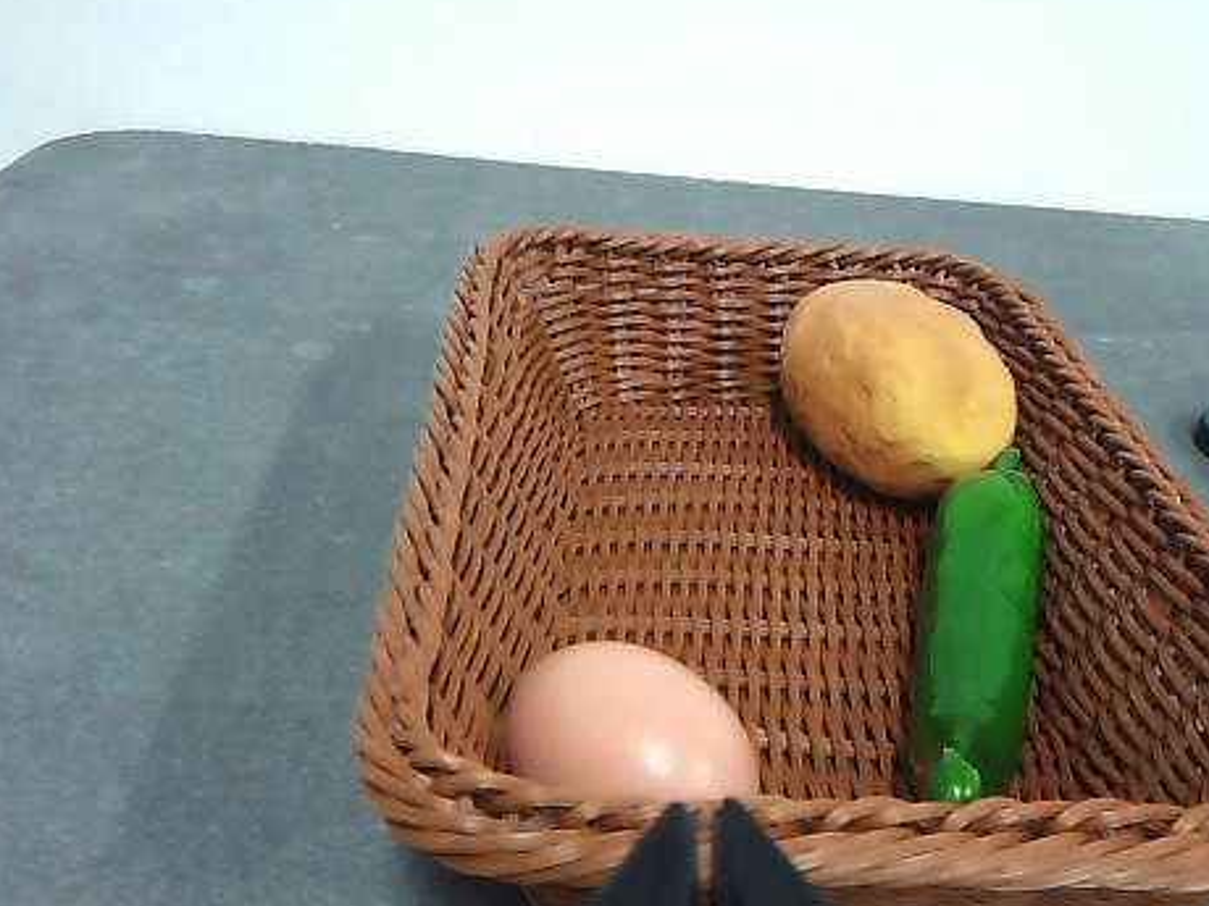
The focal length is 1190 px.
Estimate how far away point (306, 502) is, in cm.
37.8
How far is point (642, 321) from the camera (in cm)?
43.1
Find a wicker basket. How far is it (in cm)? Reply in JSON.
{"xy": [450, 576], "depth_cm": 25.0}
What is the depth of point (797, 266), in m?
0.429
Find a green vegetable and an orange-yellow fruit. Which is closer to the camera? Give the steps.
Green vegetable: at (976, 628), depth: about 29.7 cm
Orange-yellow fruit: at (897, 384), depth: about 36.0 cm
Depths: 29.7 < 36.0
Closer to the camera: green vegetable
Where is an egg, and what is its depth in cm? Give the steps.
Pixel: (626, 723)
Opposite edges: (506, 717), (742, 727)
Span in pixels = sqrt((742 - 506)^2 + (727 - 717)^2) = 236 px
True span: about 4.9 cm
Distance from the camera = focal length * true span / span in pixels = 1190 * 4.9 / 236 = 24.7 cm
